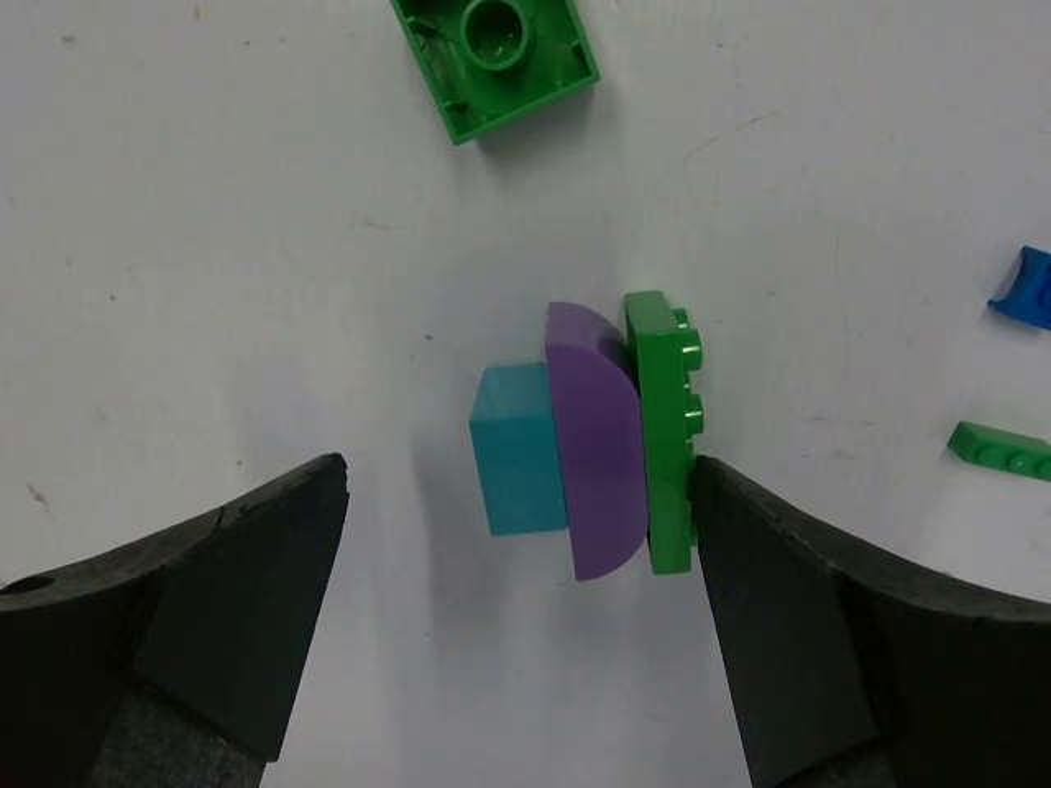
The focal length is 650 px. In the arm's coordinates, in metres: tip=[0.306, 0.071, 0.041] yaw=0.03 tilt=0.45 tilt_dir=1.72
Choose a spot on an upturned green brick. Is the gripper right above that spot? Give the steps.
Upturned green brick: at (495, 56)
Spot straight below the gripper: (515, 469)
Gap right in the picture ≈ -0.004 m
Gap up in the picture ≈ 0.086 m
Picture right, in the arm's axes = (cos(yaw), sin(yaw)) = (cos(0.03), sin(0.03)) = (1.000, 0.030)
Picture up, in the arm's axes = (-sin(yaw), cos(yaw)) = (-0.030, 1.000)
Move = gap right × picture right + gap up × picture up = -0.004 × (1.000, 0.030) + 0.086 × (-0.030, 1.000) = (-0.007, 0.086) m
Goal = tip + move = (0.306, 0.071) + (-0.007, 0.086) = (0.299, 0.157) m
Distance to move = √((-0.007)² + 0.086²) = 0.086 m
Lined up (within 0.02 m)? 0.086 ≥ 0.02, so no
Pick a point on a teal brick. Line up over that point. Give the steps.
Teal brick: at (523, 448)
Spot straight below the gripper: (515, 469)
Gap right in the picture ≈ 0.002 m
Gap up in the picture ≈ 0.006 m
Picture right, in the arm's axes = (cos(yaw), sin(yaw)) = (cos(0.03), sin(0.03)) = (1.000, 0.030)
Picture up, in the arm's axes = (-sin(yaw), cos(yaw)) = (-0.030, 1.000)
Move = gap right × picture right + gap up × picture up = 0.002 × (1.000, 0.030) + 0.006 × (-0.030, 1.000) = (0.002, 0.006) m
Goal = tip + move = (0.306, 0.071) + (0.002, 0.006) = (0.308, 0.077) m
Distance to move = √(0.002² + 0.006²) = 0.006 m
Lined up before moving (within 0.02 m)? 0.006 < 0.02, so yes
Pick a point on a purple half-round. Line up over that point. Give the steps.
Purple half-round: at (595, 440)
Spot straight below the gripper: (515, 469)
Gap right in the picture ≈ 0.018 m
Gap up in the picture ≈ 0.008 m
Picture right, in the arm's axes = (cos(yaw), sin(yaw)) = (cos(0.03), sin(0.03)) = (1.000, 0.030)
Picture up, in the arm's axes = (-sin(yaw), cos(yaw)) = (-0.030, 1.000)
Move = gap right × picture right + gap up × picture up = 0.018 × (1.000, 0.030) + 0.008 × (-0.030, 1.000) = (0.018, 0.009) m
Goal = tip + move = (0.306, 0.071) + (0.018, 0.009) = (0.324, 0.080) m
Distance to move = √(0.018² + 0.009²) = 0.02012 m
Lined up before moving (within 0.02 m)? 0.02012 ≥ 0.02, so no
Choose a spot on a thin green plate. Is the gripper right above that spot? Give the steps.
Thin green plate: at (1002, 452)
Spot straight below the gripper: (515, 469)
Gap right in the picture ≈ 0.123 m
Gap up in the picture ≈ -0.005 m, ignoring height (the point only appears above the landing spot because of the viewpoint)
Picture right, in the arm's axes = (cos(yaw), sin(yaw)) = (cos(0.03), sin(0.03)) = (1.000, 0.030)
Picture up, in the arm's axes = (-sin(yaw), cos(yaw)) = (-0.030, 1.000)
Move = gap right × picture right + gap up × picture up = 0.123 × (1.000, 0.030) + (-0.005) × (-0.030, 1.000) = (0.123, -0.001) m
Goal = tip + move = (0.306, 0.071) + (0.123, -0.001) = (0.429, 0.070) m
Distance to move = √(0.123² + (-0.001)²) = 0.123 m
Lined up (within 0.02 m)? 0.123 ≥ 0.02, so no
